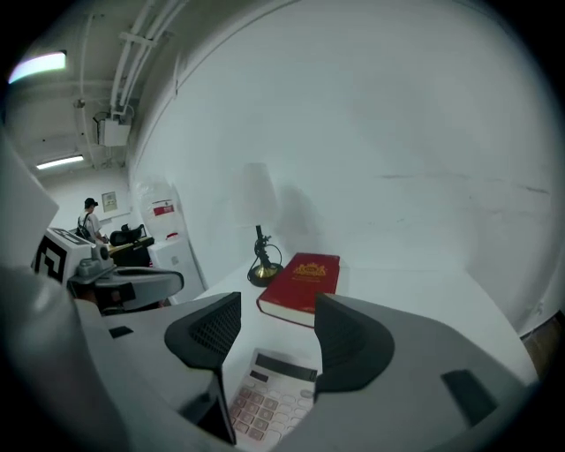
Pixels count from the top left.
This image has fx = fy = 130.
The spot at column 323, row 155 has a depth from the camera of 38.9 cm.
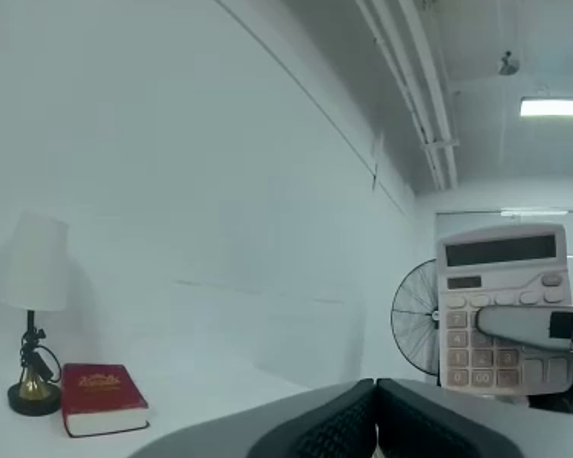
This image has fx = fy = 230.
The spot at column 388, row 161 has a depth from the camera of 208.8 cm.
